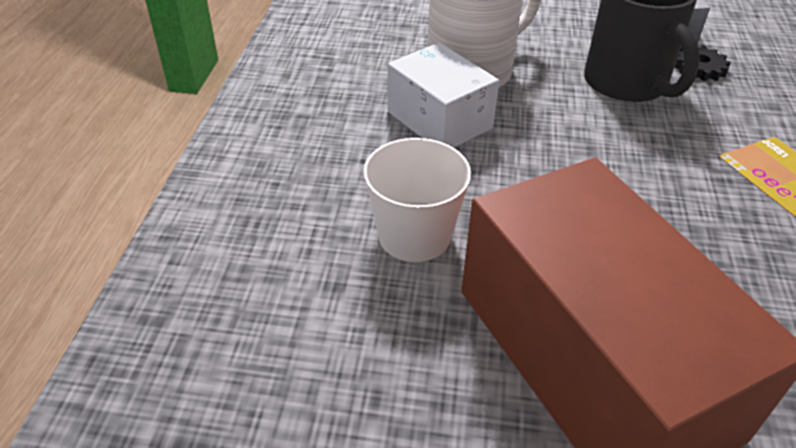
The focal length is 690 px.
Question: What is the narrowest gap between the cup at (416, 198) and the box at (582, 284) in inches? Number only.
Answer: 0.9

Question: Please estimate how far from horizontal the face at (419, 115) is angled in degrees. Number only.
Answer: 90

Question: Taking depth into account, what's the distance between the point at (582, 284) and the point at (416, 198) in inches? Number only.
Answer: 6.1

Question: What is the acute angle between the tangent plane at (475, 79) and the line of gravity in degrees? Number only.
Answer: 90

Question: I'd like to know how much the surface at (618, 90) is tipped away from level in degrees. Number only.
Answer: 90

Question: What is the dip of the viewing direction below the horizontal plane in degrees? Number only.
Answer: 44

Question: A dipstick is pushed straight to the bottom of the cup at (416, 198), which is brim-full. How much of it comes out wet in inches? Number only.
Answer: 1.8

